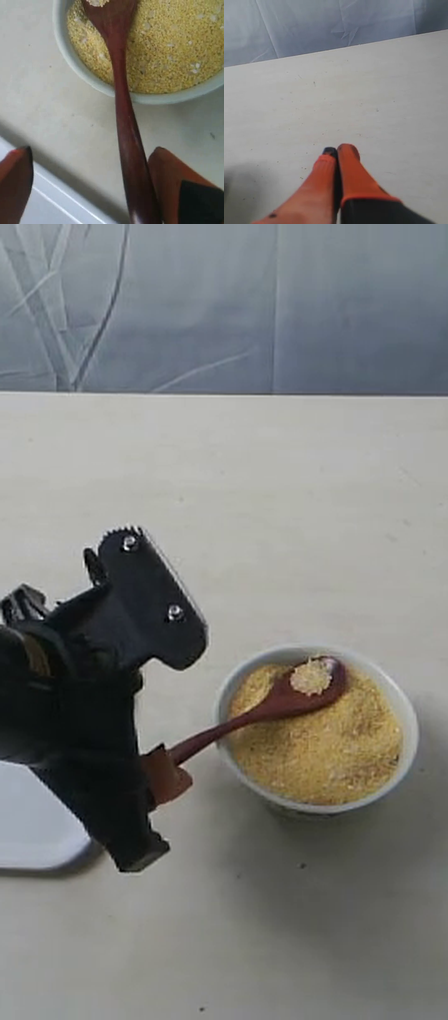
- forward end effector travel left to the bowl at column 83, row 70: 3.7 centimetres
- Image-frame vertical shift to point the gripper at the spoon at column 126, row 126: Up
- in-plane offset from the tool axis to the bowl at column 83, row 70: Left: 0.6 centimetres, then up: 4.1 centimetres
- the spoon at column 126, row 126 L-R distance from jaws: Right: 1.6 centimetres
